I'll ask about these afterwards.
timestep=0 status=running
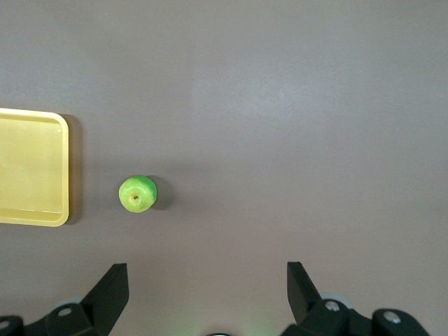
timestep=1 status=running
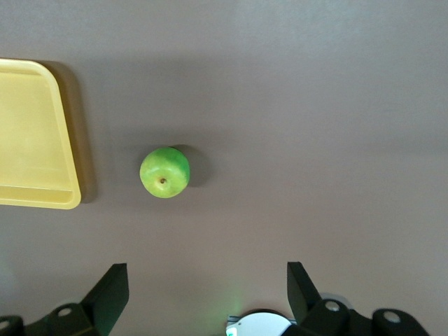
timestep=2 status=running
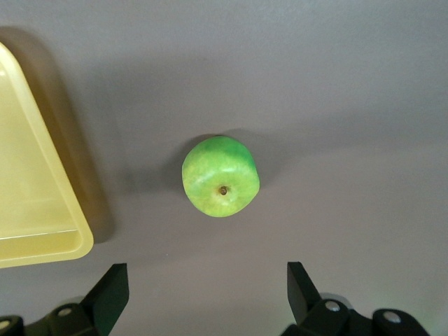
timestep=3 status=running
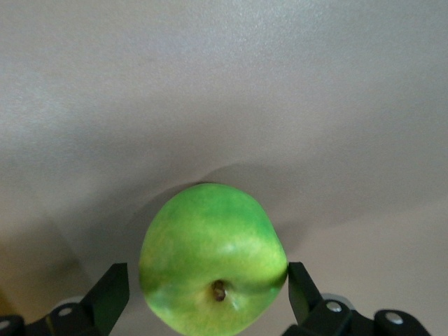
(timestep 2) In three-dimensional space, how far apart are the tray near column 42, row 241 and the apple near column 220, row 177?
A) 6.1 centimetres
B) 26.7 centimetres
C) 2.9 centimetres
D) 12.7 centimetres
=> B
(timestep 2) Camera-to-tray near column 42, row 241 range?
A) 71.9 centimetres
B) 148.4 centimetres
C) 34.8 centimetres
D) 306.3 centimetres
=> C
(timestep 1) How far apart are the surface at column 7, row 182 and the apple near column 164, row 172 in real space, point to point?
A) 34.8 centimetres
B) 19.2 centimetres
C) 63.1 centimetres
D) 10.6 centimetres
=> A
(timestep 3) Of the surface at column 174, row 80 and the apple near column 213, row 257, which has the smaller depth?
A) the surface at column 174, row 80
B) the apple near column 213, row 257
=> B
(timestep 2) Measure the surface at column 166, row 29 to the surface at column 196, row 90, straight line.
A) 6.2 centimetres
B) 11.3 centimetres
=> A
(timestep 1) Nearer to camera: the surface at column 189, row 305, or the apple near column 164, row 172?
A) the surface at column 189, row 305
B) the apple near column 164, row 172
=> B
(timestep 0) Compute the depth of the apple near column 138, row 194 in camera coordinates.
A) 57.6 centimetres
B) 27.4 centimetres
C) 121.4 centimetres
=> A
